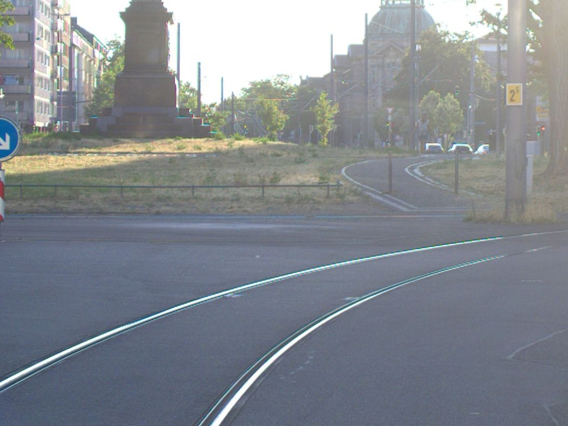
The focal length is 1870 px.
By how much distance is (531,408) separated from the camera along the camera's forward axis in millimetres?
10861

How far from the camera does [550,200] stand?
41.3 meters

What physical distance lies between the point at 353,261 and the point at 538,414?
43.3 feet

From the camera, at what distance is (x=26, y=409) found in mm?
10522

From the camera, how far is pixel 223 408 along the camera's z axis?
1074 centimetres

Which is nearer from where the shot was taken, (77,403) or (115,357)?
(77,403)

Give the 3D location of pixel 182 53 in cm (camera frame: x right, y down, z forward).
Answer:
(-430, -668, 7861)

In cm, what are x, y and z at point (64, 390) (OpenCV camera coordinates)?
(-133, 107, 1135)

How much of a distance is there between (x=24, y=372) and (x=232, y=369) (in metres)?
1.37

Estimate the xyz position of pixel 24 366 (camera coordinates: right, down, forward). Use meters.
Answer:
(-1.74, 1.02, 12.62)

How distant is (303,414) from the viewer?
1046 centimetres

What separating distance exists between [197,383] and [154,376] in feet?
1.14

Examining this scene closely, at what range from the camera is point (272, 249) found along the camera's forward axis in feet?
83.7

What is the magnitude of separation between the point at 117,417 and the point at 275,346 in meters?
3.67

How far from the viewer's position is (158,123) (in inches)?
3007

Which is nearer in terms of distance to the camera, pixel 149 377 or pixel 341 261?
pixel 149 377

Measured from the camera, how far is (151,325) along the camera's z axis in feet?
51.0

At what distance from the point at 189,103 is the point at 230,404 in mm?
67498

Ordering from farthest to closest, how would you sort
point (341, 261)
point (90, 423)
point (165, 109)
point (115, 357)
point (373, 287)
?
point (165, 109) > point (341, 261) > point (373, 287) > point (115, 357) > point (90, 423)

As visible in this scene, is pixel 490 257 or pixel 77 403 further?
pixel 490 257

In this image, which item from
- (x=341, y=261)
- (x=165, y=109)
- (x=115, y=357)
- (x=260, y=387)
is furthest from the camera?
(x=165, y=109)

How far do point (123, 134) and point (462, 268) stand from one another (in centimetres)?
5474

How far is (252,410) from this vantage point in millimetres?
10768
